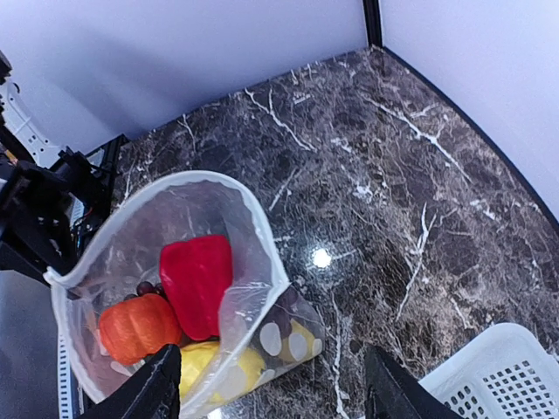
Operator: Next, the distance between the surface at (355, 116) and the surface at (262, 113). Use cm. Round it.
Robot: 19
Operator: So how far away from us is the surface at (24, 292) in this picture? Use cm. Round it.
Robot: 51
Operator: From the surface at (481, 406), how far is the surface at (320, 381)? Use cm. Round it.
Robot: 19
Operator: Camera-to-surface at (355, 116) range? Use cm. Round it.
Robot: 52
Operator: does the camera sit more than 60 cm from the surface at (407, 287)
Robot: no
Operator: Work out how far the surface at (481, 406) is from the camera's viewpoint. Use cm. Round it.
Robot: 22
